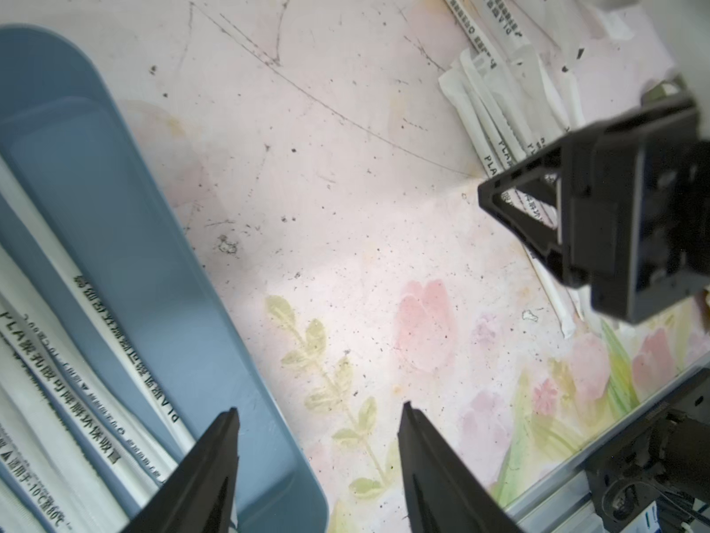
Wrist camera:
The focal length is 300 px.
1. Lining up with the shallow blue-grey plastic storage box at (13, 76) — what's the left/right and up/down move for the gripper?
Move 0.135m left and 0.097m up.
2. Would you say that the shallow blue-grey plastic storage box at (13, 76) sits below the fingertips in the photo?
No.
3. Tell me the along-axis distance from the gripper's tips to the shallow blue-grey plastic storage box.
0.088m ahead.
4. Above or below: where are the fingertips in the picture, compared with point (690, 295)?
The fingertips appear below point (690, 295) in the picture.
